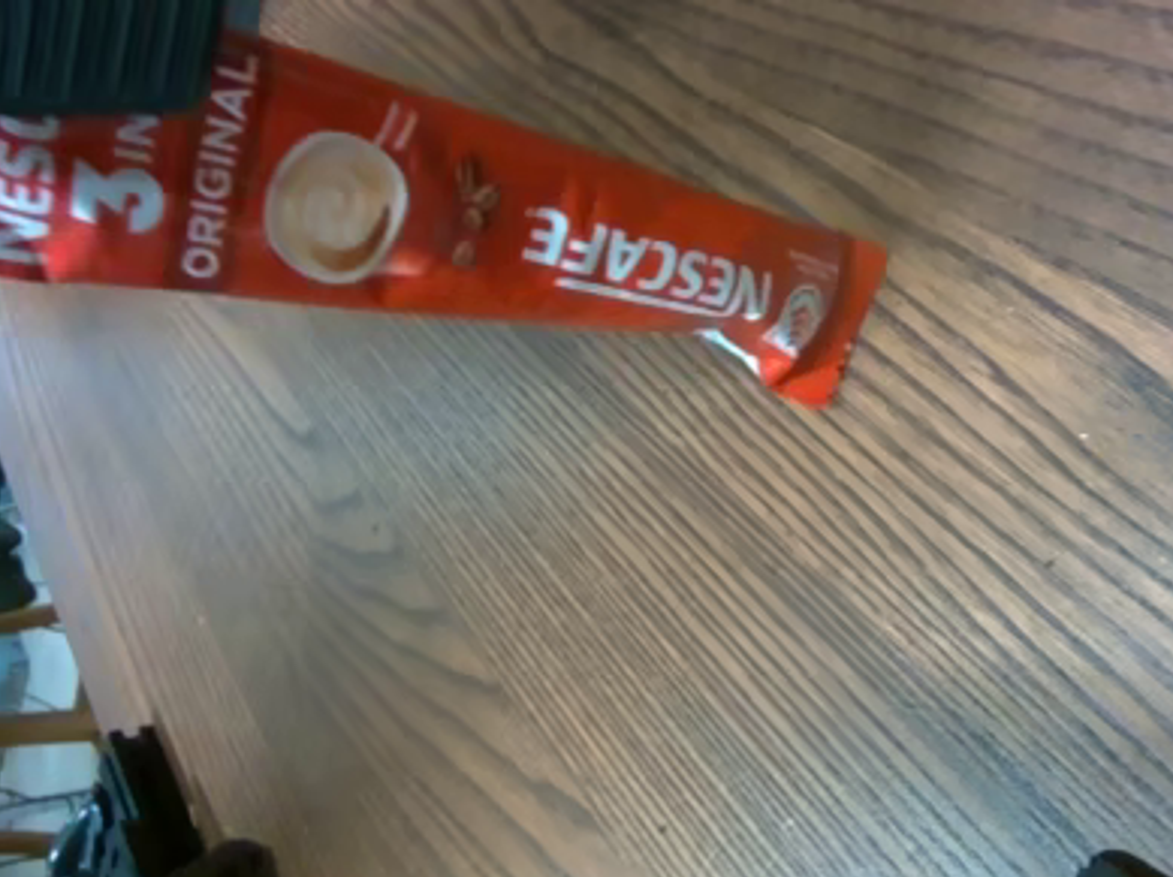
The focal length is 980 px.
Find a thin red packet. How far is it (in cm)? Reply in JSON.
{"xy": [342, 194], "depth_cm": 11.2}
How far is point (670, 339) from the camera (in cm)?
22.5
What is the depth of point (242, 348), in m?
0.387
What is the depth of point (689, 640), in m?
0.222
